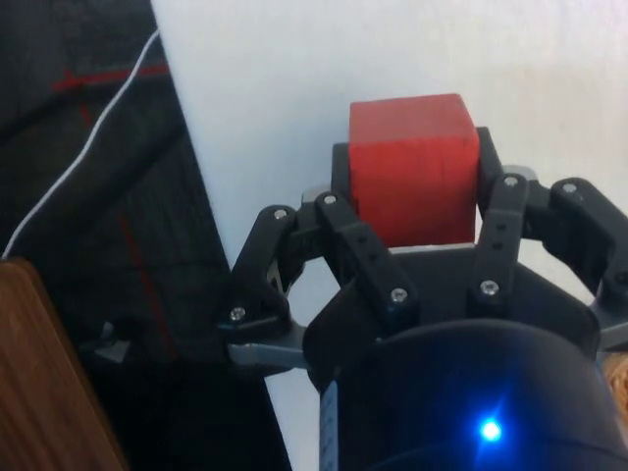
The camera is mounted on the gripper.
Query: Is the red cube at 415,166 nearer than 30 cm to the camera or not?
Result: Yes.
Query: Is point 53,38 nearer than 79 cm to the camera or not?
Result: No.
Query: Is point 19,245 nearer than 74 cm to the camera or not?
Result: No.
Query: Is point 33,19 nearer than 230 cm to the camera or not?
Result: Yes.
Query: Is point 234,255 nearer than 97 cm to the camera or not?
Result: Yes.
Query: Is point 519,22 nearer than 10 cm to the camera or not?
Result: No.
